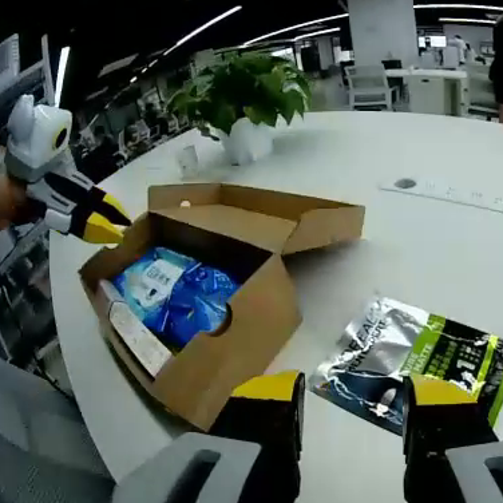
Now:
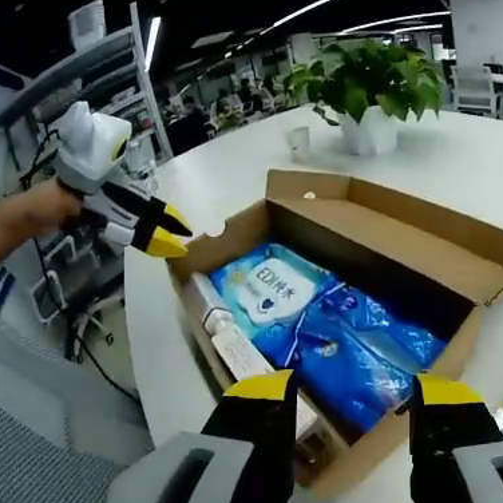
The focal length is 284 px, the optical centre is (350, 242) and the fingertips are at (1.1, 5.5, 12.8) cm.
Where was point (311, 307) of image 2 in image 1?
[177, 284]
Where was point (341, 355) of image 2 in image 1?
[194, 313]
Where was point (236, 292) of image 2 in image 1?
[133, 291]
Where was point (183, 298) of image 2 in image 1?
[95, 304]
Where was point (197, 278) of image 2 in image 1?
[102, 284]
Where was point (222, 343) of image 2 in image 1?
[117, 320]
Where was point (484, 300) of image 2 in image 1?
[280, 249]
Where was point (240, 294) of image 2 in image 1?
[135, 292]
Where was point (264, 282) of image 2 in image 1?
[151, 278]
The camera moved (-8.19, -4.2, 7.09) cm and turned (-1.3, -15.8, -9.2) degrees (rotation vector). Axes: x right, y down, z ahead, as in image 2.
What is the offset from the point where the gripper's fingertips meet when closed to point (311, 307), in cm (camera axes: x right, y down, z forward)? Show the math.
Same point in image 1: (177, 284)
Lens distortion: large, but it has little effect on this depth
Without the rotation = (177, 284) rotated by (1.3, 15.8, 9.2) degrees = (268, 254)
Disparity in y = 254 - 307 = -53 px
Pixels from centre = 254 - 242 = 12 px
Depth = (focal length * move down - pixels from centre * move ahead) / disparity = (284 * (-4.2) - 12 * 7.09) / (-53) = (-1192.8 - 85.08) / (-53) = -1277.88 / (-53) = 24.1 cm
Right of the camera = (x - centre x) * depth / focal length = (311 - 350) * 24.1 / 284 = -3.3 cm
Down from the camera = (y - centre y) * depth / focal length = (307 - 242) * 24.1 / 284 = 5.5 cm
From the fingertips = (right, down, depth) - fingertips = (-3.3, 5.5, 24.1) - (1.1, 5.5, 12.8) = (-4.4, 0.0, 11.3) cm
Between the fingers? no
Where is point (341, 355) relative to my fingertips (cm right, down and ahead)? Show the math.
Same point in image 1: (194, 313)
Lens distortion: large, but it has little effect on this depth
Without the rotation = (194, 313) rotated by (1.3, 15.8, 9.2) degrees = (277, 282)
Disparity in y = 282 - 355 = -73 px
Pixels from centre = 282 - 242 = 40 px
Depth = (focal length * move down - pixels from centre * move ahead) / disparity = (284 * (-4.2) - 40 * 7.09) / (-73) = (-1192.8 - 283.6) / (-73) = -1476.4 / (-73) = 20.2 cm
Right of the camera: about -0.7 cm
Down from the camera: about 8.4 cm
From the fingertips = (right, down, depth) - fingertips = (-0.7, 8.4, 20.2) - (1.1, 5.5, 12.8) = (-1.8, 2.9, 7.4) cm
Between the fingers? no
